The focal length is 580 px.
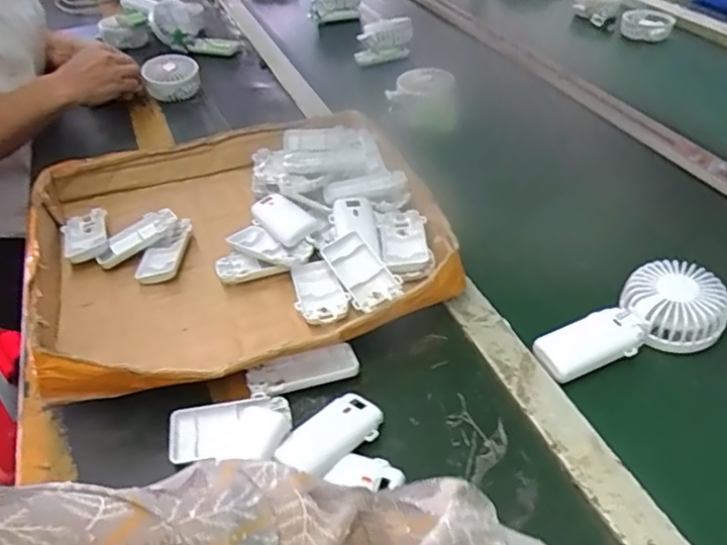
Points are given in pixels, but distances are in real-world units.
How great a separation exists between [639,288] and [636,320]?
3.4 cm

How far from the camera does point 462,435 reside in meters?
0.474

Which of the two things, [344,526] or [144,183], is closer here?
[344,526]

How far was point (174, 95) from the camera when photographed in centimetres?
91.4

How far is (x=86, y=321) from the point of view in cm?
57.5

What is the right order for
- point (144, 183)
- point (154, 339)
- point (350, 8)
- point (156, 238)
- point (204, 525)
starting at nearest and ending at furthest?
point (204, 525), point (154, 339), point (156, 238), point (144, 183), point (350, 8)

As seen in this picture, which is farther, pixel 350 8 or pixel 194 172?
pixel 350 8

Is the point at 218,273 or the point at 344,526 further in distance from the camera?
the point at 218,273

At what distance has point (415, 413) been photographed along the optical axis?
48.9 cm

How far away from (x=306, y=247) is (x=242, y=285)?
3.05 inches

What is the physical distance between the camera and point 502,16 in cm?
139.2

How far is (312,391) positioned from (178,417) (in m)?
0.112

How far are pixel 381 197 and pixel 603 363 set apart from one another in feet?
0.941

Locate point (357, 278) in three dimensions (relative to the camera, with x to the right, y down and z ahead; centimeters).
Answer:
(-0.5, 0.5, 56.9)

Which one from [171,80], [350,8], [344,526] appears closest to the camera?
[344,526]

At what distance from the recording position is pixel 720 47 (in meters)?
1.020

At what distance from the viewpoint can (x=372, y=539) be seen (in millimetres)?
263

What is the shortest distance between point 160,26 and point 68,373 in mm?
794

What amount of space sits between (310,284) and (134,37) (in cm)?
76.6

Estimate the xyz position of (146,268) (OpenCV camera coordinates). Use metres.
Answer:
(-0.226, -0.004, 0.603)

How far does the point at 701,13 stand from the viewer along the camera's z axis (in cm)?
112.1

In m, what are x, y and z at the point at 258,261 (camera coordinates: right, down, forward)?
(-0.111, -0.011, 0.612)

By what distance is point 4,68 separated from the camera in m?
0.809
